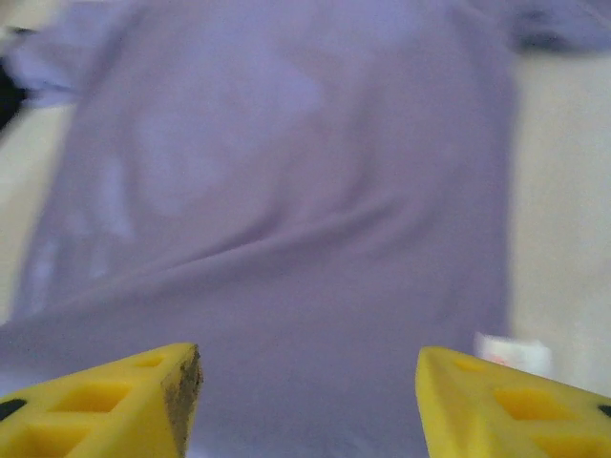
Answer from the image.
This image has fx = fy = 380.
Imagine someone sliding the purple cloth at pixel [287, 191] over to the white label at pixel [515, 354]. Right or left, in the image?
right

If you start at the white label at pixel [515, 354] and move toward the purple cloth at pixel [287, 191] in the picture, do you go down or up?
up

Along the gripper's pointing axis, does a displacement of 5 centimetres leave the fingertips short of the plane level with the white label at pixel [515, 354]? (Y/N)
Y

